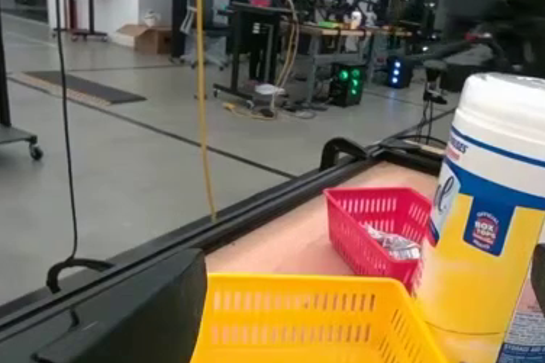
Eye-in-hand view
Q: Align with the round white lidded tub located at 532,234: left or right?
[1] right
[2] left
A: [1] right
Q: Find the distance between the round white lidded tub located at 532,234 and the camera.
[1] 25.7 cm
[2] 44.9 cm
A: [1] 25.7 cm
